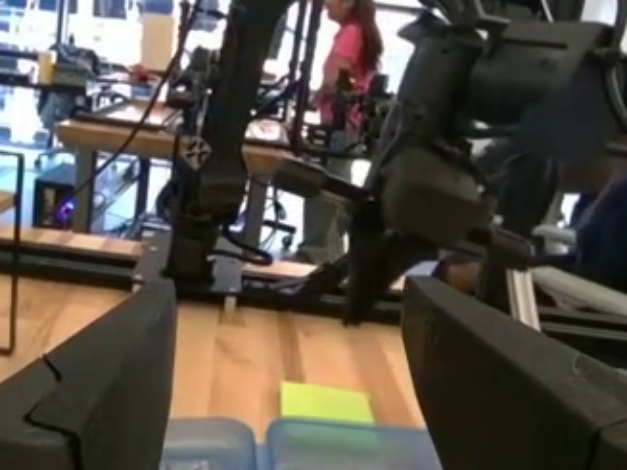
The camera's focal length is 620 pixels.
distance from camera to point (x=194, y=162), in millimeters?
682mm.
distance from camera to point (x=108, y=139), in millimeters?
1934mm.
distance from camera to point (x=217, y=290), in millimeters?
732mm.
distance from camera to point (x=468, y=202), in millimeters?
383mm.
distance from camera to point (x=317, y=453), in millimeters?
458mm.
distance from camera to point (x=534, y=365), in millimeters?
77mm.
